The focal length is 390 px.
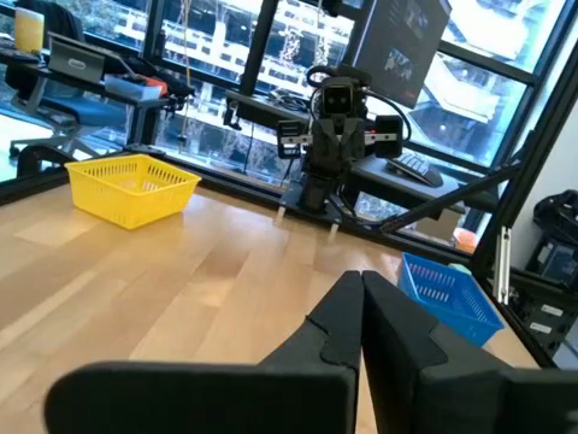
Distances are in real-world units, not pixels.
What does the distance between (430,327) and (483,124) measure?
387.6 centimetres

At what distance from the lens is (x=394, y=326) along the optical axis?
7.0 cm

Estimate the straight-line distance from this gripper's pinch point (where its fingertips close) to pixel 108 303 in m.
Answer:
0.347

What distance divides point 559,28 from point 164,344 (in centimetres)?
387.3

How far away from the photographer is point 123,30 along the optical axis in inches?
134.53

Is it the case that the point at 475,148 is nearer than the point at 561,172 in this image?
No

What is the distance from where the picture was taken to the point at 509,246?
731 millimetres

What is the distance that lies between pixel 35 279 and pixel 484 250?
743mm

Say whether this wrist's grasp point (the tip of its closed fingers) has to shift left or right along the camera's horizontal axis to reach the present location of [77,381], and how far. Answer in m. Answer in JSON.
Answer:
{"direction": "left", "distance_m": 0.040}

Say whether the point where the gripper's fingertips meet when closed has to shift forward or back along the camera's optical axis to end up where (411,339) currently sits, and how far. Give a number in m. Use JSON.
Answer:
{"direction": "back", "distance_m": 0.043}

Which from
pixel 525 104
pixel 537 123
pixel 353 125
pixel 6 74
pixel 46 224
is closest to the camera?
pixel 46 224

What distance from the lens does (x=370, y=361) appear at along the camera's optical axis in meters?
0.086

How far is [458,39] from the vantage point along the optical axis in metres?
3.228

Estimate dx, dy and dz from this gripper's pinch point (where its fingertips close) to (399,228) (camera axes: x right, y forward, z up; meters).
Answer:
(0.206, 0.674, -0.003)

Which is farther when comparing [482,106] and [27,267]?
[482,106]

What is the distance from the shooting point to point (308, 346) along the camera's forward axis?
0.064 m

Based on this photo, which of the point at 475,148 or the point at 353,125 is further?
the point at 475,148

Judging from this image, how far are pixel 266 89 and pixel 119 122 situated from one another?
1938 mm

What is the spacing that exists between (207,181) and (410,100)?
904 mm

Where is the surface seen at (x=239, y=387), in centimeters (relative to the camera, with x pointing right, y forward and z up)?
(-0.4, 3.5, -1.5)

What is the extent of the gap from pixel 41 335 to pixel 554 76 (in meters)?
3.735

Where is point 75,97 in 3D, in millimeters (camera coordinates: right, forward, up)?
(-1504, 2897, 849)

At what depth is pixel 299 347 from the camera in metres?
0.064

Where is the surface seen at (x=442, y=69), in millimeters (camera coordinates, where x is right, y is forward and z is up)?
(1357, 3323, 1303)

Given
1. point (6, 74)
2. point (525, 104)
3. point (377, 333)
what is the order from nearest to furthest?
point (377, 333) → point (6, 74) → point (525, 104)

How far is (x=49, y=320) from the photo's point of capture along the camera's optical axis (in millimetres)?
347

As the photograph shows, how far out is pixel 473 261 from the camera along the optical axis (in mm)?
778
